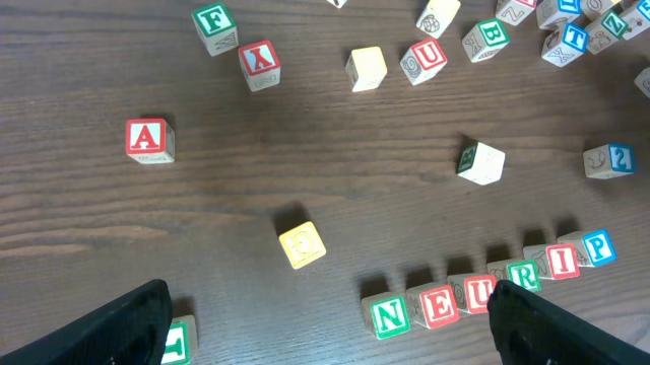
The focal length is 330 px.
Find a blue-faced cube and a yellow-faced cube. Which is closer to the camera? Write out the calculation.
Blue-faced cube: pixel (607, 158), depth ~ 34.3 cm
Yellow-faced cube: pixel (303, 246), depth ~ 27.1 cm
Depths: 27.1 < 34.3
Closer to the camera: yellow-faced cube
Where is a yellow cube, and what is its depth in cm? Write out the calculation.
Position in the image: (367, 70)
Opposite edges: (362, 49), (370, 88)
Span in the image = sqrt((370 - 362)**2 + (88 - 49)**2) = 40 px
Actual span ~ 3.8 cm
Depth = focal length * actual span / span in the image = 330 * 3.8 / 40 = 31.4 cm
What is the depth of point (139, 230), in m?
0.280
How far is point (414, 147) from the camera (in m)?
0.339
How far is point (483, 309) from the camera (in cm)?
28.6
